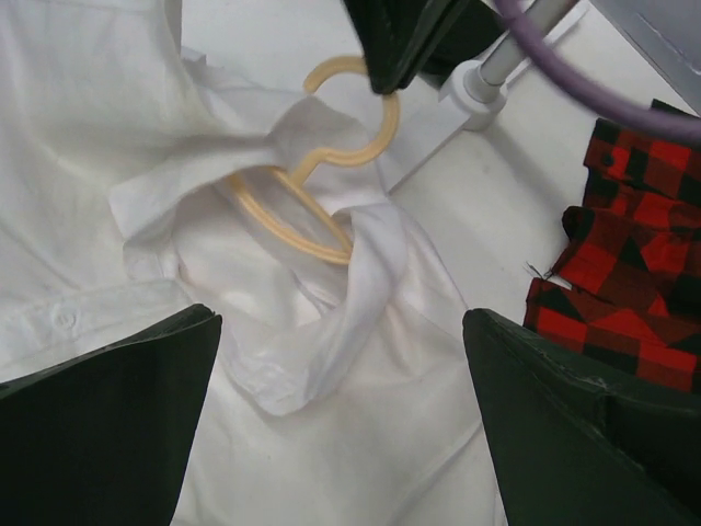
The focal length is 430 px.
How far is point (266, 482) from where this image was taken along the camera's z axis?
27.8cm

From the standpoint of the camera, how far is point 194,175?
27.8 centimetres

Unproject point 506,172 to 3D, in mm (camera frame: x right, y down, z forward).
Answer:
(148, -81, 400)

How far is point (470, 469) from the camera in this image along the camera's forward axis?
0.310m

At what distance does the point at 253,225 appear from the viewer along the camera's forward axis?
0.317 meters

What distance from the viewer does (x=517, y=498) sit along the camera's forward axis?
0.343 feet

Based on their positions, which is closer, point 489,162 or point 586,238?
point 586,238

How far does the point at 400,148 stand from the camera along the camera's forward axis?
36.5 centimetres

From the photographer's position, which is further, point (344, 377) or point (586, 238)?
point (586, 238)

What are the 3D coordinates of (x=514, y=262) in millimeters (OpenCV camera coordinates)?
(146, 2, 375)

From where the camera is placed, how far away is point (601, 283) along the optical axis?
368mm

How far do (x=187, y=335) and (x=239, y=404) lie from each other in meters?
0.176

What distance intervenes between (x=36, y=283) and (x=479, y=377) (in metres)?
0.305

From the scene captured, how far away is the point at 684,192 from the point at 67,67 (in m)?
0.532

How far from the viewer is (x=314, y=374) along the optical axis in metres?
0.274

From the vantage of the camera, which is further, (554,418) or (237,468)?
(237,468)

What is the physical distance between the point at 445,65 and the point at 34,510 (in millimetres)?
429

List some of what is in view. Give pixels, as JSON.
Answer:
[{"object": "hanger", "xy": [312, 205]}]
